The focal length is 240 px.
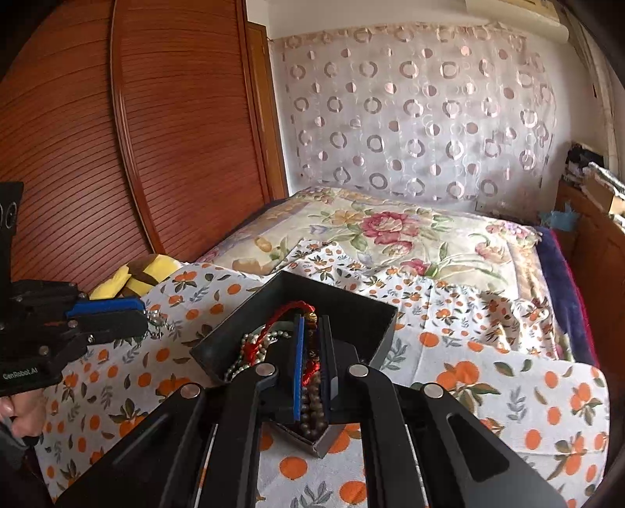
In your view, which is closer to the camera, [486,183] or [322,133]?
[486,183]

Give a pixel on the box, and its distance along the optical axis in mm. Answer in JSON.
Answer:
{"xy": [352, 309], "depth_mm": 209}

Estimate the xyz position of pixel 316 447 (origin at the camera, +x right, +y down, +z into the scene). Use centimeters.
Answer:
(0.3, 10.5, 10.8)

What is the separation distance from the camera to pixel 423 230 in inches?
36.70

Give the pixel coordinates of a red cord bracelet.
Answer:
[281,310]

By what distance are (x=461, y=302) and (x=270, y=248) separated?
0.673m

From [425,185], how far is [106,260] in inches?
80.90

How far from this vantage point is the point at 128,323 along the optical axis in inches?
4.23

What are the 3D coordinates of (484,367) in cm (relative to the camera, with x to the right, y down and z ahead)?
(16.4, 9.9, 17.0)

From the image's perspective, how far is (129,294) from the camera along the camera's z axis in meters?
0.471

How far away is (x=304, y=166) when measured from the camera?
83.48 inches

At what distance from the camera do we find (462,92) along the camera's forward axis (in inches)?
44.51

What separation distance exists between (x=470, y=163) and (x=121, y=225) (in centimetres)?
212.2

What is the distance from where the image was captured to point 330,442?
13.5cm

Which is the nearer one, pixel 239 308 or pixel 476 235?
pixel 239 308

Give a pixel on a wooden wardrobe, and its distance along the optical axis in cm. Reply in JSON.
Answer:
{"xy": [117, 156], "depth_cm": 57.2}

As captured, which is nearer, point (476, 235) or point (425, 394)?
point (425, 394)

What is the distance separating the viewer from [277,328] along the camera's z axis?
9.46 inches

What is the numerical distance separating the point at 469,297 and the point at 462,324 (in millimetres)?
121

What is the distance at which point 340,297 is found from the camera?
21.3cm
